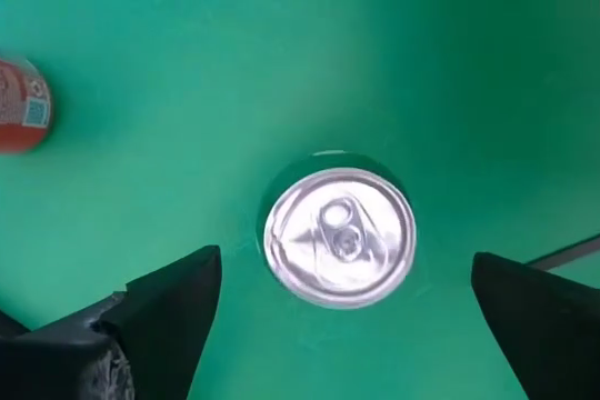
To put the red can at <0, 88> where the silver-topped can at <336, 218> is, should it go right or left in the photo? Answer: right
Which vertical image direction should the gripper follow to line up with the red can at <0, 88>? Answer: up
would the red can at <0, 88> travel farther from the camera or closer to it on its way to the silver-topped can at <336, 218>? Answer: closer
